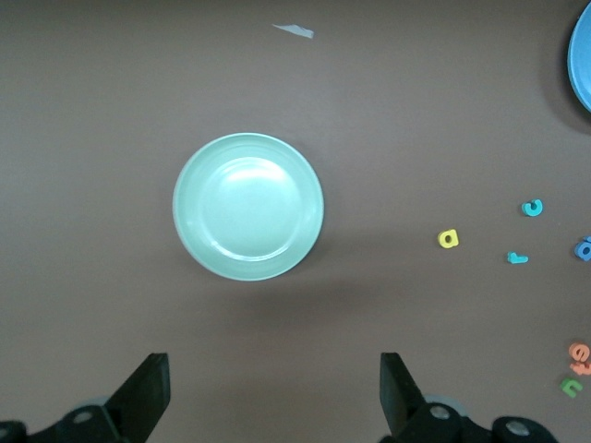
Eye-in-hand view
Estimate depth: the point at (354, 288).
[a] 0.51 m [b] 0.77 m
[a]
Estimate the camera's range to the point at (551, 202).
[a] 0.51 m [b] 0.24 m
[a]
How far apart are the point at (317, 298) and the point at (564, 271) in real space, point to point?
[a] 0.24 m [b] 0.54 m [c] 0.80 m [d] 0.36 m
[d]
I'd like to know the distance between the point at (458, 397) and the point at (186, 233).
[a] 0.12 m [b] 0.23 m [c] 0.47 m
[c]
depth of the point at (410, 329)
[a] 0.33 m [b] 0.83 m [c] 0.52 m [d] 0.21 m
[c]
